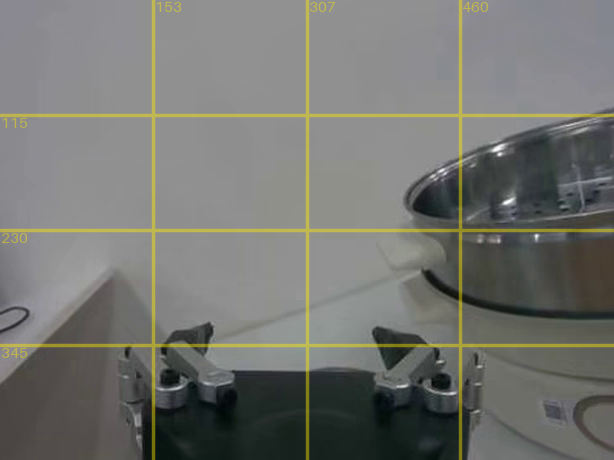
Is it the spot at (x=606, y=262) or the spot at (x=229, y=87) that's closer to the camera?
The spot at (x=606, y=262)
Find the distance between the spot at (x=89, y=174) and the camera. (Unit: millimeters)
~680 mm
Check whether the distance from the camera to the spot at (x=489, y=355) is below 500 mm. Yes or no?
Yes
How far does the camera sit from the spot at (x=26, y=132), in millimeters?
~657 mm
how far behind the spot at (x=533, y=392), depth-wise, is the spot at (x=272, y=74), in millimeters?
~313 mm
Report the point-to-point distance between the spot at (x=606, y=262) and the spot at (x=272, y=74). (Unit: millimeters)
~538 mm
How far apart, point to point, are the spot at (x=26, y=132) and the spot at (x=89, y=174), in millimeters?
~122 mm
